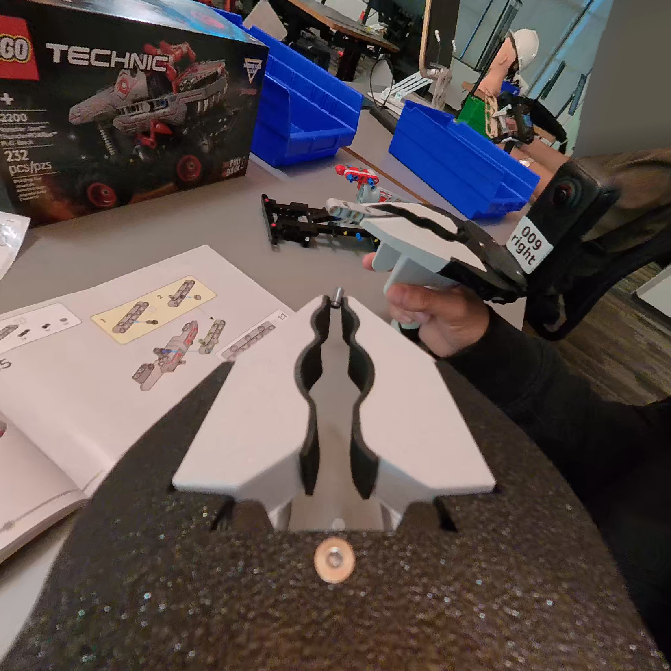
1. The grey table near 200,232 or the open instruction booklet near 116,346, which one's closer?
open instruction booklet
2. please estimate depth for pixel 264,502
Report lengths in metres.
0.067
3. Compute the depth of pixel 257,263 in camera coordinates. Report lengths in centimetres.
33.4
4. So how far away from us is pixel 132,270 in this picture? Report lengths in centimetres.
26.9
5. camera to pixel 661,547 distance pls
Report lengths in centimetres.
22.1
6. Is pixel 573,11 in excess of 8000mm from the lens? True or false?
false
